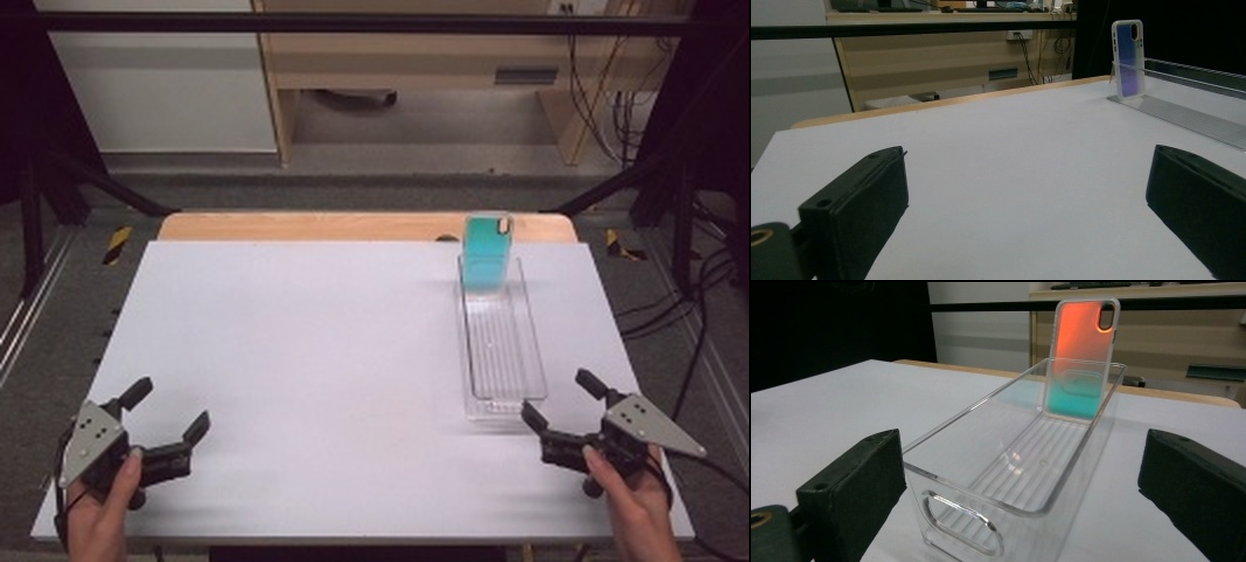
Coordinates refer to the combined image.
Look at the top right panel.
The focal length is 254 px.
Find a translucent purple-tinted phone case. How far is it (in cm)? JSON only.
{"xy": [1127, 57], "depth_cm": 48.7}
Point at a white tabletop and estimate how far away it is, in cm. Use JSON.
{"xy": [1014, 152], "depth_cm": 32.4}
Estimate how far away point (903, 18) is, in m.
1.26
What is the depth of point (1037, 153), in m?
0.32
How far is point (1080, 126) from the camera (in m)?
0.39
